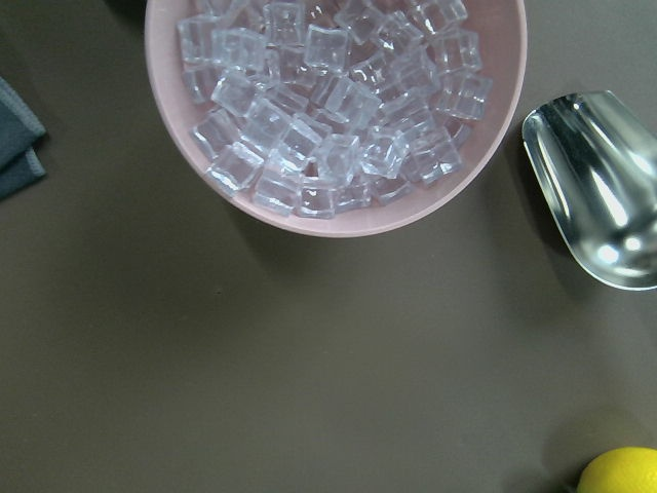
In the actual world, the spot at pixel x=502, y=252 is how far from the spot at pixel x=190, y=423? A rough figure will do.
I get 11 inches.
Checking: how far is the spot at pixel x=190, y=423 from my camera right now? A rough figure will do.
Estimated at 15 inches.
Estimate the real-world distance between the spot at pixel x=605, y=414 and the spot at pixel x=167, y=84. A rough figure will do.
Close to 16 inches.
What's the z-distance of the spot at pixel x=453, y=422 from the camera? A rough figure will do.
Looks like 15 inches.
What's the depth to the spot at pixel x=24, y=290? A rough figure will do.
It's 14 inches away.
